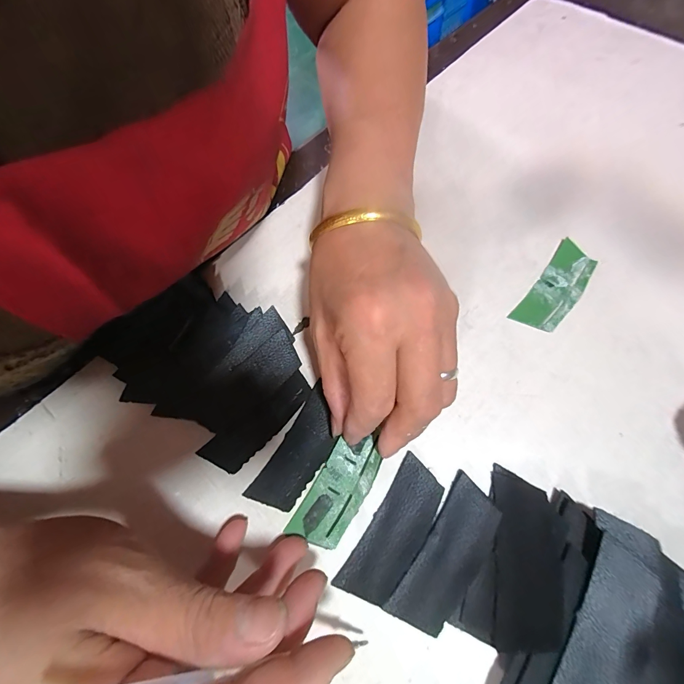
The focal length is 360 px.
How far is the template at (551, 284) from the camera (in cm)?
23.7
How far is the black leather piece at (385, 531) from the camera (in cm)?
18.7
